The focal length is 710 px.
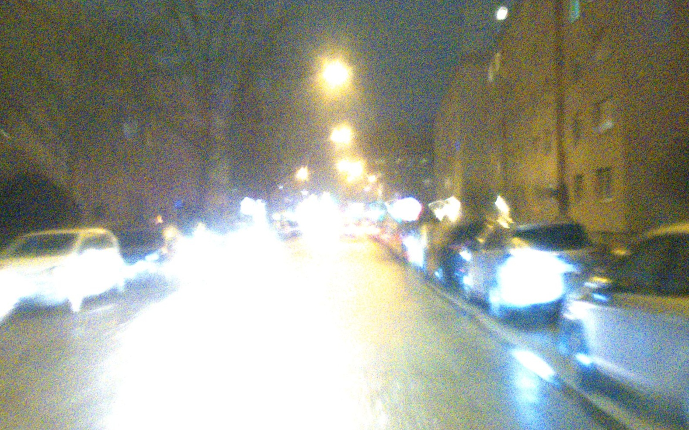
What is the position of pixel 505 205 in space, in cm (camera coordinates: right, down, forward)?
(949, -55, 4129)

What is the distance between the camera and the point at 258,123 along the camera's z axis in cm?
5118

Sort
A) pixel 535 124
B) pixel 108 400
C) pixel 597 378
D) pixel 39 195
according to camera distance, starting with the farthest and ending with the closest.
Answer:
pixel 535 124 > pixel 39 195 > pixel 597 378 > pixel 108 400

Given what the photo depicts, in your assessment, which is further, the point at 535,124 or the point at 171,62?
the point at 535,124

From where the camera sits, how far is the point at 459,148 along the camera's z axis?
213ft

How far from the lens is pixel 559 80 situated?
123ft

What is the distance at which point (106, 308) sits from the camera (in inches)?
489

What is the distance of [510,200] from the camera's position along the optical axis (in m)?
40.5

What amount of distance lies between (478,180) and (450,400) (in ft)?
194

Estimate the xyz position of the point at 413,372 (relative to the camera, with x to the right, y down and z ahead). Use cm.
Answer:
(72, 156, 729)

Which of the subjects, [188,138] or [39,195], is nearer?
[39,195]

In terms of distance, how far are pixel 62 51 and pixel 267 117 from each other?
2563 cm

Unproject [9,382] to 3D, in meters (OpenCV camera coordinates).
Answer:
(-3.14, 1.50, 6.70)

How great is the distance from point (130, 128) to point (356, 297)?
1398cm

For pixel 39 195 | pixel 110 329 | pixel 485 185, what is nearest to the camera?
pixel 110 329

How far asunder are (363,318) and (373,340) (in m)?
2.18

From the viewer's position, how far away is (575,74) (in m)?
34.2

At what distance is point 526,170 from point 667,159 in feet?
65.1

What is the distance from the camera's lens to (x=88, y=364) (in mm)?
7499

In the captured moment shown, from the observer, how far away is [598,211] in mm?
30112

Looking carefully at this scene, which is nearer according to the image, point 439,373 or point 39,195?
point 439,373

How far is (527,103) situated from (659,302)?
42.6m

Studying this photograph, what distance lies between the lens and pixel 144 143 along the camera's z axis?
25.6m
